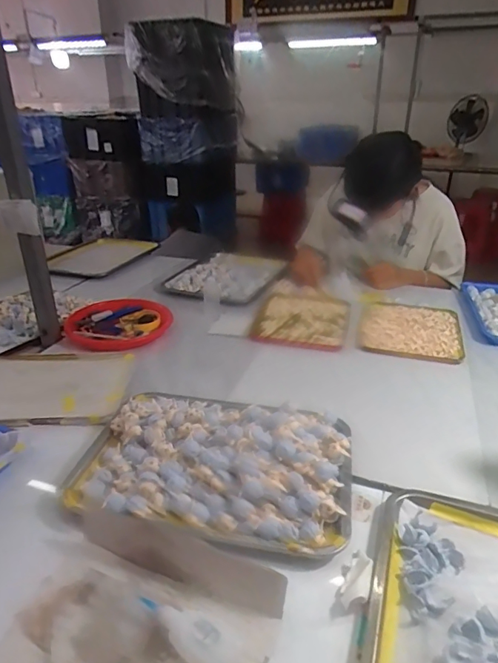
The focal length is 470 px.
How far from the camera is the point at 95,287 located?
1.335 m

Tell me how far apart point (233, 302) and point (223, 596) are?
2.436 feet

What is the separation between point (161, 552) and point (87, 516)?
11.2 centimetres

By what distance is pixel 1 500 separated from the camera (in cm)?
57.3

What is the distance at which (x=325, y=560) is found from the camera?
1.651ft

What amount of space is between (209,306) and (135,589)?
0.712 metres

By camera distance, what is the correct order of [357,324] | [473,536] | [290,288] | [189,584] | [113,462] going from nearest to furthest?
1. [189,584]
2. [473,536]
3. [113,462]
4. [357,324]
5. [290,288]

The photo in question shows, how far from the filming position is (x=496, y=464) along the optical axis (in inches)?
25.79

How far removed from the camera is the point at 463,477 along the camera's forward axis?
631mm

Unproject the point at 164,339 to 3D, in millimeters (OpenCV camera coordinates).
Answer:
(-173, 16, 977)

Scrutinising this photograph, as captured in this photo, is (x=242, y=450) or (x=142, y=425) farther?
(x=142, y=425)

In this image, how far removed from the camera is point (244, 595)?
0.466 meters

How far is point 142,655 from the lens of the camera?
423 mm

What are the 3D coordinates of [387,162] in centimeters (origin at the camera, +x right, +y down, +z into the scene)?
(33.2, -40.5, 113.4)

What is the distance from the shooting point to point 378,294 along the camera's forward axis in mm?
1217

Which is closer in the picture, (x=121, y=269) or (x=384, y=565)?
(x=384, y=565)

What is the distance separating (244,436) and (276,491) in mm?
92

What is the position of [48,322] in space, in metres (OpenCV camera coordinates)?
(-0.435, -0.018, 1.028)

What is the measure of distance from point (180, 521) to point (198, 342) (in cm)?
47.3

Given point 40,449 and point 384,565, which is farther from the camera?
point 40,449

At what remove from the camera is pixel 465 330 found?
3.418ft

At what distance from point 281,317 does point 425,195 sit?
0.547m

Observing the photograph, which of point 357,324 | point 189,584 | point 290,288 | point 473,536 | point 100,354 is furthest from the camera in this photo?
point 290,288
